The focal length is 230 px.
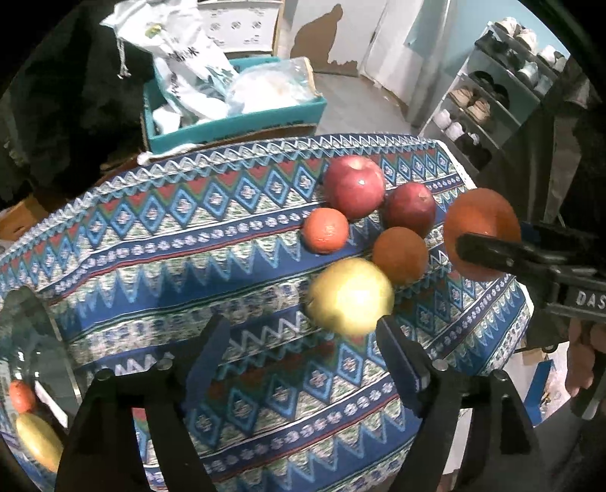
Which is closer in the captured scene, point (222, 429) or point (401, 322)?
point (222, 429)

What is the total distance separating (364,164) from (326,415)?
0.842ft

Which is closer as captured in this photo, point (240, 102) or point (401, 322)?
point (401, 322)

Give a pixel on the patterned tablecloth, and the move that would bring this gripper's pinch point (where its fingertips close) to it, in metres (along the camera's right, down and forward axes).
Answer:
(189,235), offset (-0.113, -0.055, 0.086)

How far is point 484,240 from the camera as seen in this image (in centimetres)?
10.3

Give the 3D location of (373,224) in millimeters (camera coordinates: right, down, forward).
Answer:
(91, -39, 285)

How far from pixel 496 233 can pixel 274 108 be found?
39.3cm

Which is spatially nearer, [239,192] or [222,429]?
[222,429]

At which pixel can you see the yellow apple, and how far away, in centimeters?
[350, 297], 17.3 centimeters

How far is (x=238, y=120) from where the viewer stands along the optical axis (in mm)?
340

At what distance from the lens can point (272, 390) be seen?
17.7 cm

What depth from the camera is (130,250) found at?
0.18m

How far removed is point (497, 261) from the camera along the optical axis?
3.69 inches

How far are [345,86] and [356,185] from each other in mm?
1481

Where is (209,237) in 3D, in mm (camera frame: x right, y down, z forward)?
(-94, -18, 223)

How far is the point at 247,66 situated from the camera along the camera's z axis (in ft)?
1.46

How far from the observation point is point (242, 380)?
173 millimetres

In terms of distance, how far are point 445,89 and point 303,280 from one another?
56.36 inches

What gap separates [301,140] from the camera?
0.928 feet
